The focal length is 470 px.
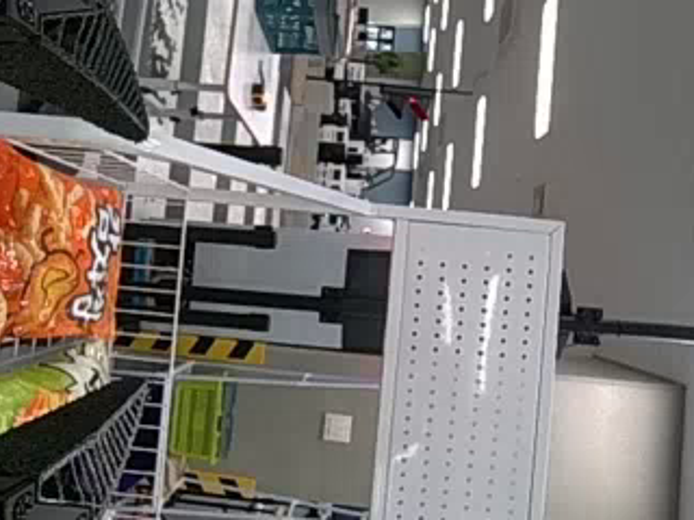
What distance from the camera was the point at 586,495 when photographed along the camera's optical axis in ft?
7.033

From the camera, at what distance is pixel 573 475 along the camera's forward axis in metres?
2.151

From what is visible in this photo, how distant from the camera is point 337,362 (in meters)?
2.233

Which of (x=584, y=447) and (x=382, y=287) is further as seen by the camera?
(x=584, y=447)

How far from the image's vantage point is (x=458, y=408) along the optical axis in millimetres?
534

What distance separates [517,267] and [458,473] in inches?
9.53

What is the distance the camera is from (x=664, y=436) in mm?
2142

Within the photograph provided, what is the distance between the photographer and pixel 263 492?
2214 millimetres

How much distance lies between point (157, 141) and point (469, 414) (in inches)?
16.92

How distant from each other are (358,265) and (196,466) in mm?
1416

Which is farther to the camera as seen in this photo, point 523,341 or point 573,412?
point 573,412

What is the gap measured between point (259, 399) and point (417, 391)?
1843 mm

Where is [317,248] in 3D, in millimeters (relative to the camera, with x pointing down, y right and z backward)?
(-57, -140, -2226)

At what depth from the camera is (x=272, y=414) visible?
2.224 m

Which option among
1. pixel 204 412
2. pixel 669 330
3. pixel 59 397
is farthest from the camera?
pixel 204 412

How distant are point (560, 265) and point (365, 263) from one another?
103.1 cm

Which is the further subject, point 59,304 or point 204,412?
point 204,412

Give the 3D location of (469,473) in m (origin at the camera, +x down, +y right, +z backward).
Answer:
(0.241, 0.138, -0.532)

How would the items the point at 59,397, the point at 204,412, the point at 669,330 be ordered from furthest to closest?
the point at 204,412
the point at 669,330
the point at 59,397

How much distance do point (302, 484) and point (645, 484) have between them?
155.3cm

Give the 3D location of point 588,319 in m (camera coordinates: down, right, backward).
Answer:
(0.177, 0.717, -1.407)

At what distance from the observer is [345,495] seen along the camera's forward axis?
219.0 cm

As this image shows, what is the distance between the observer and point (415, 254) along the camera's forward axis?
0.539 meters
